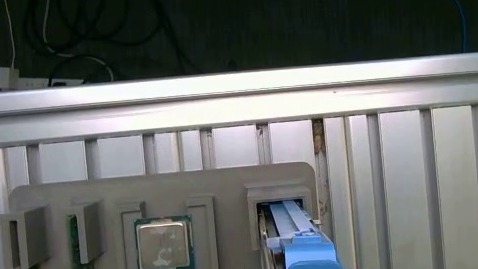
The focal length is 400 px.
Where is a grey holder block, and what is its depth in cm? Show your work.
Pixel: (25, 245)
Edge pixels: (23, 210), (28, 267)
Apparent span = √((28 - 23)² + (267 - 210)²) = 57 px
Real span ≈ 3.5 cm
Depth = focal length · real span / apparent span = 400 · 3.5 / 57 = 24.6 cm
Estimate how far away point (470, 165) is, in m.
0.292
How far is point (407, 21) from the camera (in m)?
1.138
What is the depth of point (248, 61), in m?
1.106
